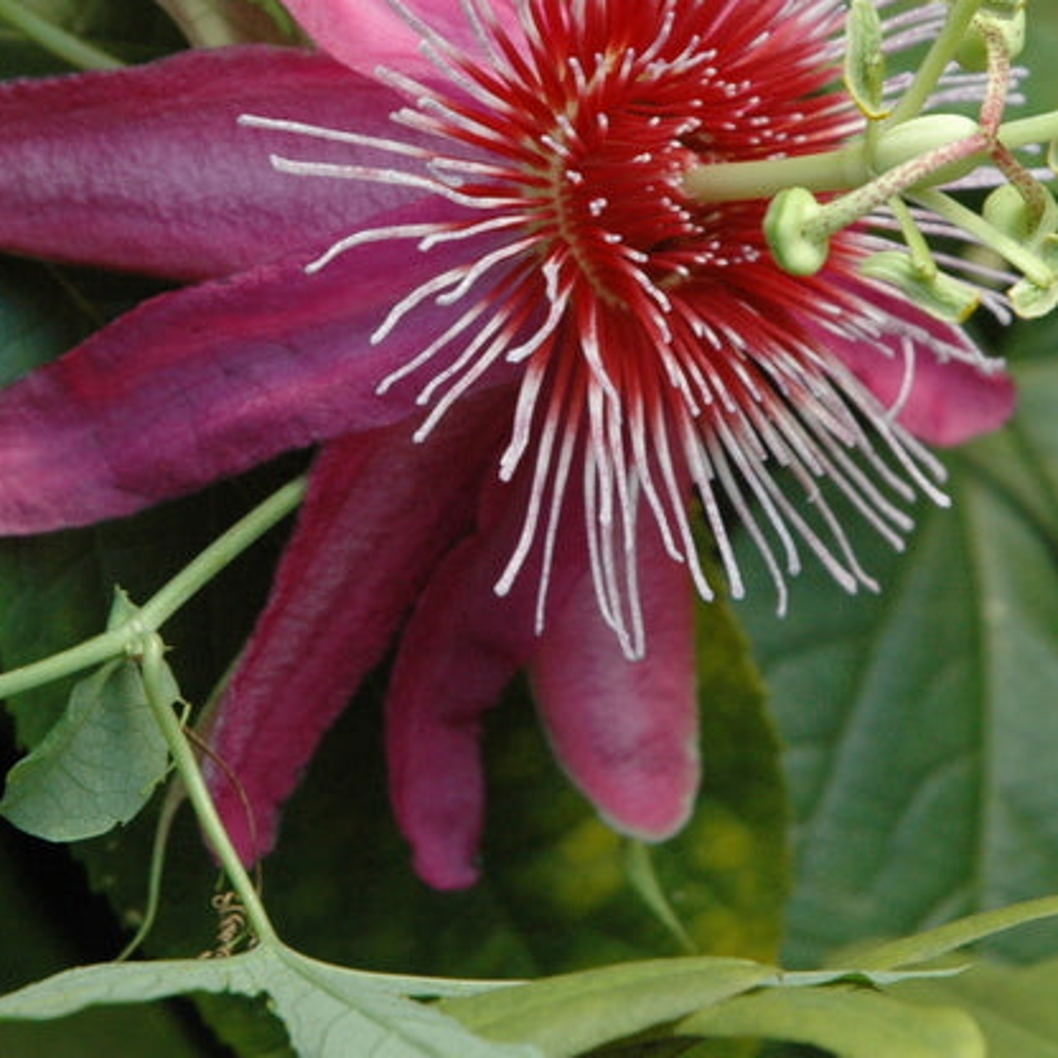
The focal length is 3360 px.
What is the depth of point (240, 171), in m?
0.22
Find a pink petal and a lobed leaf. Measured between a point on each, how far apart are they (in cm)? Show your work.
Pink petal: pixel (176, 400), depth ≈ 22.0 cm
Lobed leaf: pixel (90, 761), depth ≈ 20.9 cm
Gap across the image ≈ 2.2 cm
Depth gap = 22.0 - 20.9 = 1.1 cm
Straight-line distance = √(gap across the image² + depth gap²) = √(2.2² + 1.1²) = 2.5 cm
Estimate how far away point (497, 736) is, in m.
0.25
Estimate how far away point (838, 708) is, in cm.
29.2
